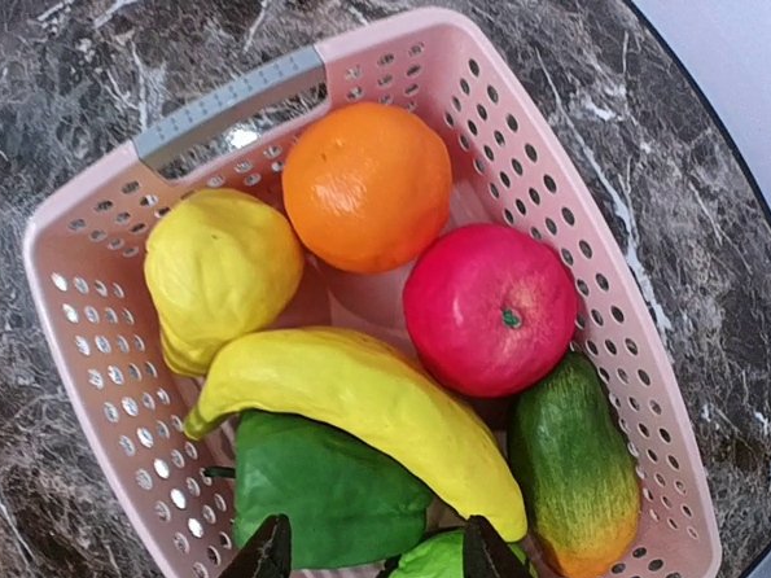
Operator: Using column numbers that increase to the right, is the column of the lemon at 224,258 the bigger number compared with the red round fruit at 489,298?
Robot: no
Operator: Tapping the lemon on its right edge sends it which way, toward the centre or away from the centre of the image?
Robot: away from the centre
